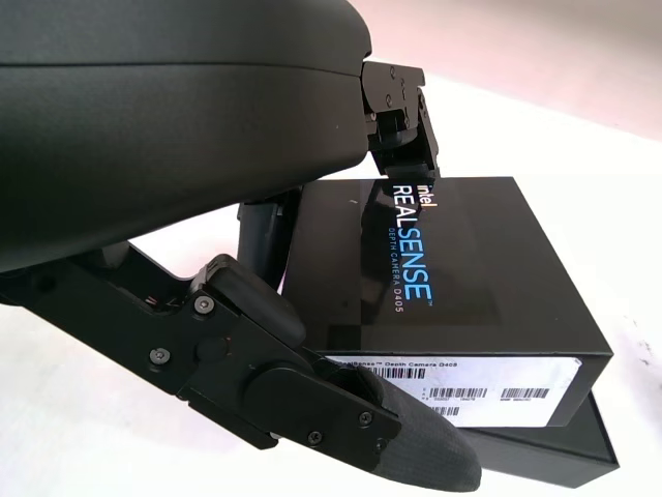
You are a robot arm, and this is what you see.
The distance from the surface at (57, 434) to the surface at (597, 304) is 36 cm.
Between the surface at (57, 434) and the surface at (597, 304), the more distant from the lens is the surface at (597, 304).
distance from the surface at (644, 468) to the surface at (41, 445) is roughly 32 cm
The camera sees the surface at (157, 457) at a depth of 19 cm.
The camera's distance to the surface at (644, 468) comes out to 23 cm.
